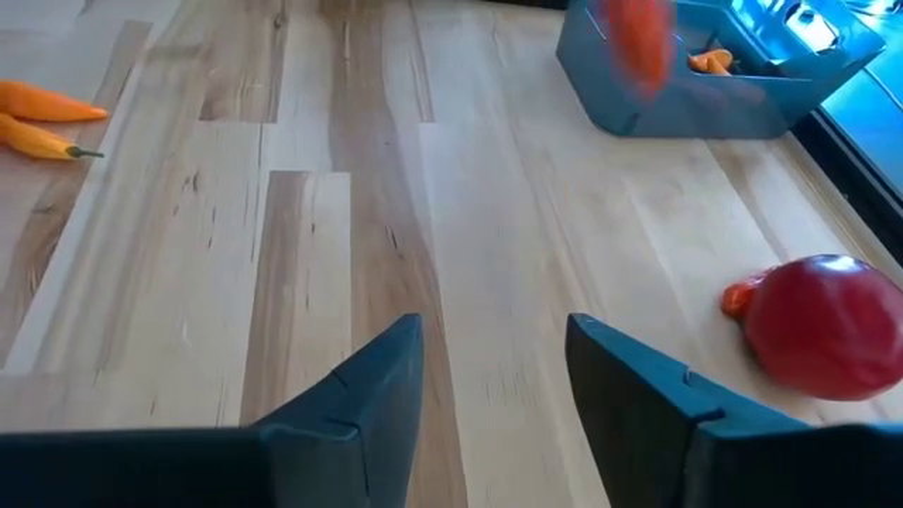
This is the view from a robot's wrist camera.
> how to center the jaws on the carrot @ x=30, y=103? left or right, up or down, how much
Jog 9.3 inches to the left and 1.8 inches up.
> The distance from the gripper fingertips to the red tomato @ x=823, y=323 is what?
The red tomato @ x=823, y=323 is 7.2 inches away.
> How far to go forward till I'm level with the carrot @ x=30, y=103?
6.1 inches ahead.
